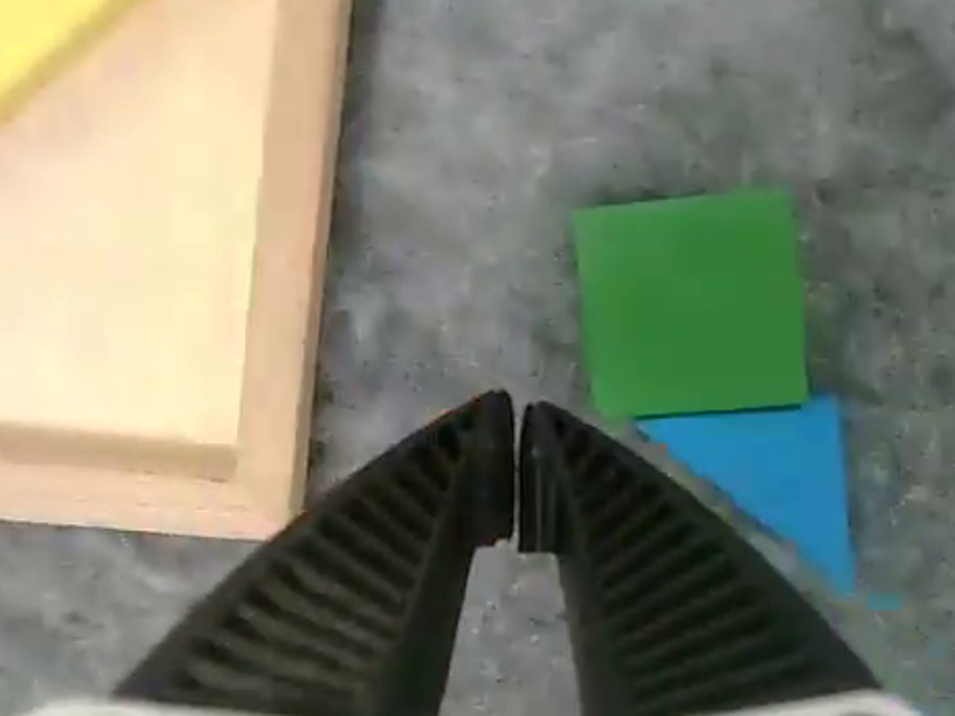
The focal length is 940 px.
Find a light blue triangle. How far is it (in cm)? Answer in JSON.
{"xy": [777, 475], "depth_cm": 15.8}
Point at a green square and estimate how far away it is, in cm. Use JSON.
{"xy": [693, 300], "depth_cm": 15.5}
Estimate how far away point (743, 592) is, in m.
0.093
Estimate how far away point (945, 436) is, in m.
0.170
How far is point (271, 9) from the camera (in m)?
0.155
